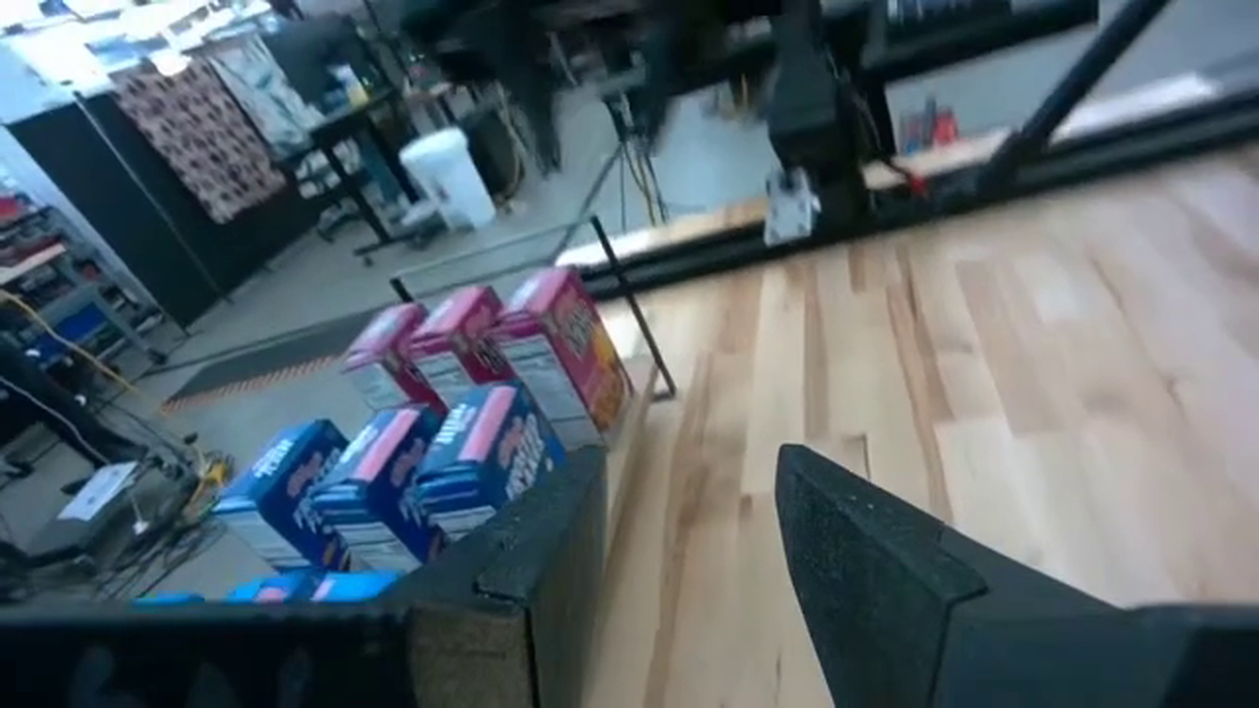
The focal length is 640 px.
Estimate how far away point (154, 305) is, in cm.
478.0
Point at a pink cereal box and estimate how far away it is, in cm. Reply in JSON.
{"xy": [378, 370], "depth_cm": 46.2}
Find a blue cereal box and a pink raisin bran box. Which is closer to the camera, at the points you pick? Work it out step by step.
Blue cereal box: pixel (496, 449), depth ≈ 31.1 cm
Pink raisin bran box: pixel (553, 341), depth ≈ 41.8 cm
Depths: 31.1 < 41.8
Closer: blue cereal box
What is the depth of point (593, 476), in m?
0.090
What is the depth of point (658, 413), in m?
0.554
